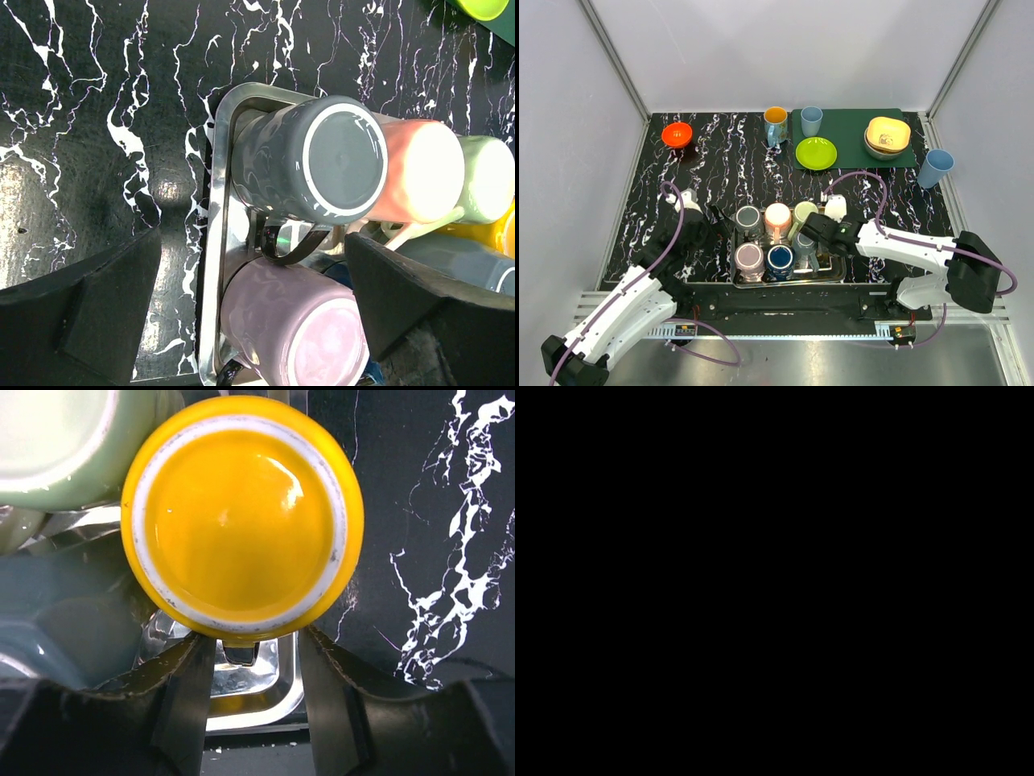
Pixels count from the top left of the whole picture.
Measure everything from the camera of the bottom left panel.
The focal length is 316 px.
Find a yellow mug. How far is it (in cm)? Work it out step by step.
Position in the image: (241, 511)
Endpoints: (139, 450), (344, 587)
Size in pixels = sqrt((344 - 139)^2 + (587 - 450)^2) = 247 px
Real size ≈ 7.8 cm
Depth = focal length * real size / size in pixels = 316 * 7.8 / 247 = 10.0 cm
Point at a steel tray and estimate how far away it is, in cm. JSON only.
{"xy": [250, 700], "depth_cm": 22.2}
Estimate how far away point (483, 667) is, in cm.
24.3
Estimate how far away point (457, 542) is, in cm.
21.0
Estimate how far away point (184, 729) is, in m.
0.083
